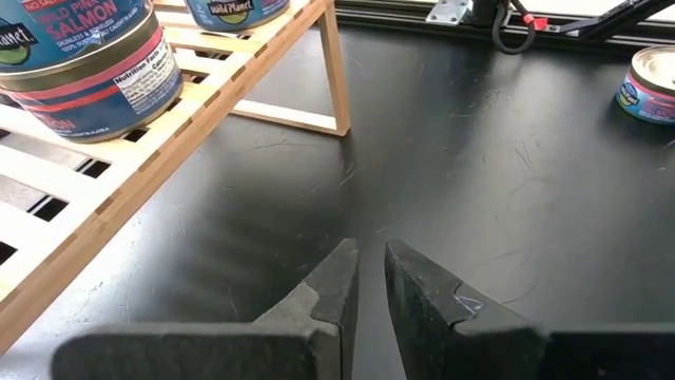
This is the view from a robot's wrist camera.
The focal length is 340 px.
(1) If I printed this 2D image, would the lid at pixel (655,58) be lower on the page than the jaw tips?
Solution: no
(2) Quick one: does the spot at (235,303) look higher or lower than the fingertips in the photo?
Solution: lower
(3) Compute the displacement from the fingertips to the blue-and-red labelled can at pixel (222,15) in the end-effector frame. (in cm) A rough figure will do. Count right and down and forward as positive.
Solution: [-9, -9, 17]
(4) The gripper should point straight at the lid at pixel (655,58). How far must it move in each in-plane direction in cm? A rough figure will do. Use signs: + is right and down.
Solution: [33, -7]
